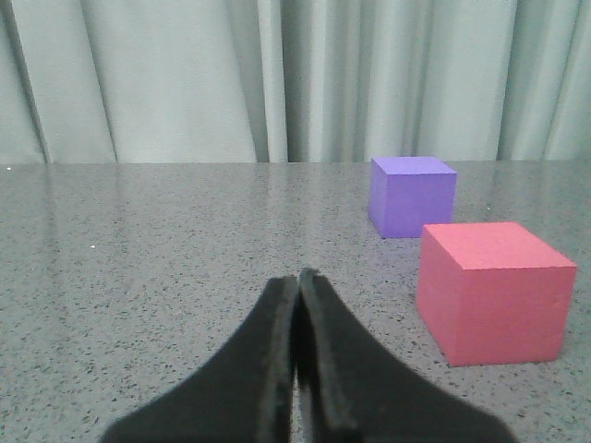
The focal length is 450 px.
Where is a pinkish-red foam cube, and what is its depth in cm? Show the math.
Location: (495, 286)
Opposite edges: (417, 293), (571, 293)
Span in the image = 571 − 417 = 154 px
Actual span ≈ 8.4 cm
Depth = focal length × actual span ÷ span in the image = 450 × 8.4 ÷ 154 = 24.5 cm
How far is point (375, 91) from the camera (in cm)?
64.6
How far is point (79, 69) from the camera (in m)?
0.60
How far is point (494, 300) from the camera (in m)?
0.23
